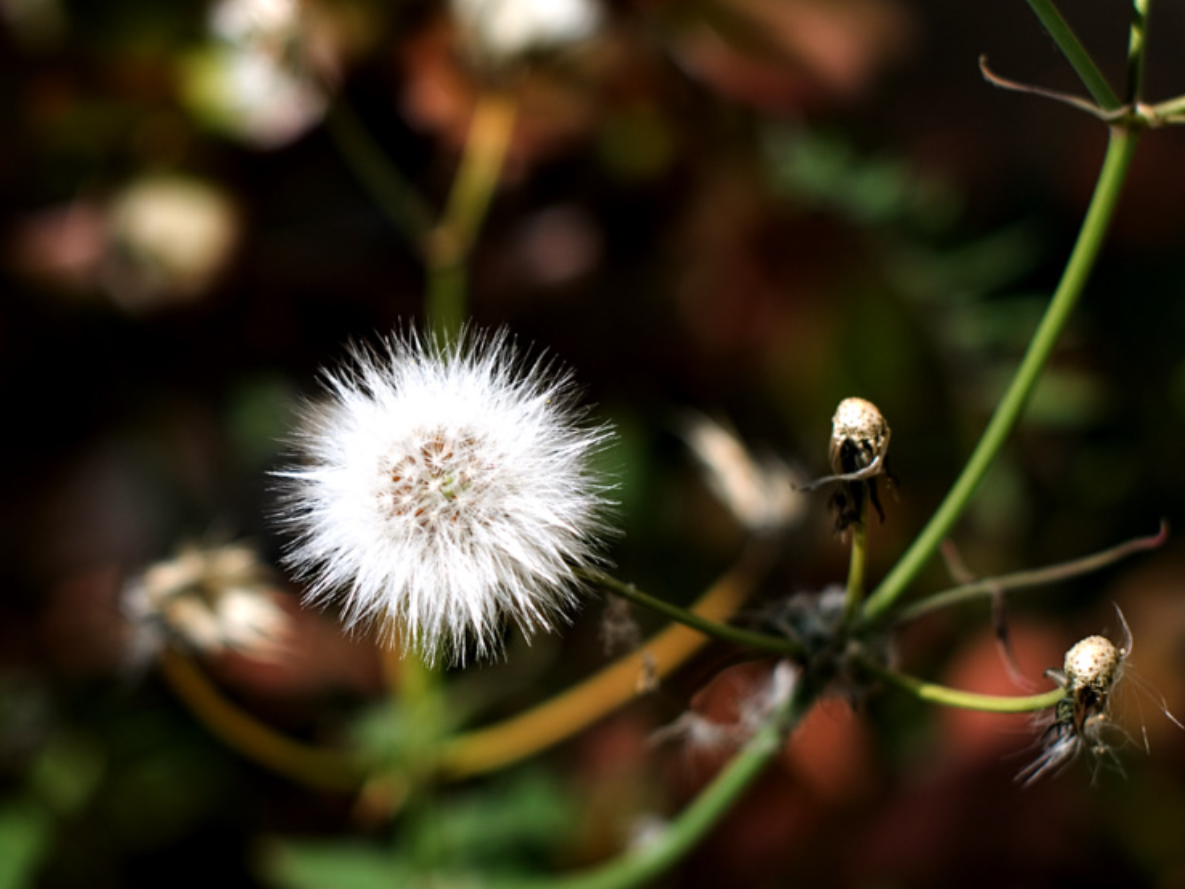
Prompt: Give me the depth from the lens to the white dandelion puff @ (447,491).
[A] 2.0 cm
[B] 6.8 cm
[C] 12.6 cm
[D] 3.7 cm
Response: C

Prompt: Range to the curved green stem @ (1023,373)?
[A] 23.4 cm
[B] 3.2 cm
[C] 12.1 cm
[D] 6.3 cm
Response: C

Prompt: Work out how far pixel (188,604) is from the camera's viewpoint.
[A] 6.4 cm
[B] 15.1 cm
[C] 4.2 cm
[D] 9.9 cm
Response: B

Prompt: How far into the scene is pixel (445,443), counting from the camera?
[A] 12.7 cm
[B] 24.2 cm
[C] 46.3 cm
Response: A

